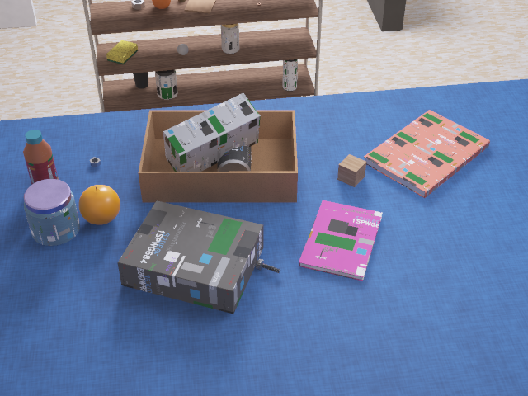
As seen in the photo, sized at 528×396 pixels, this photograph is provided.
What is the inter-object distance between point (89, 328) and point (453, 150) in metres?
0.813

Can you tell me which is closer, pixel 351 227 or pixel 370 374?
pixel 370 374

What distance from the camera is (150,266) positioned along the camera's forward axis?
1332 millimetres

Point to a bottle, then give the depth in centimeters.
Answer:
(39,157), 150.1 centimeters

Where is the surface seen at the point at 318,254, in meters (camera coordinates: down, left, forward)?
(0.101, -0.098, 1.419)

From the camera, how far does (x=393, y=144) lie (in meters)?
1.643

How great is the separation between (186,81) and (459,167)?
5.083ft

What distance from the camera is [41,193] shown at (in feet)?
4.643

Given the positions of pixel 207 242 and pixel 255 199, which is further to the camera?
pixel 255 199

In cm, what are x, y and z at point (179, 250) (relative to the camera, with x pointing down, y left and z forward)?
(9.0, 14.5, 135.9)

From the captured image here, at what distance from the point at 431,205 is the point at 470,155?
0.164m

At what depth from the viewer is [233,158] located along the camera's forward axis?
1.527 meters

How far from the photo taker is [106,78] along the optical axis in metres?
3.533

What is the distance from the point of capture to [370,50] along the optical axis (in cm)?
370.3

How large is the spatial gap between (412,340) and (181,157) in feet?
1.732

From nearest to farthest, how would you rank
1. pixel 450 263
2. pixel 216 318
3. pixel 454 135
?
pixel 216 318 → pixel 450 263 → pixel 454 135

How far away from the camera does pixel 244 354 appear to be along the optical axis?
1.271 m

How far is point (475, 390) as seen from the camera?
4.003 ft
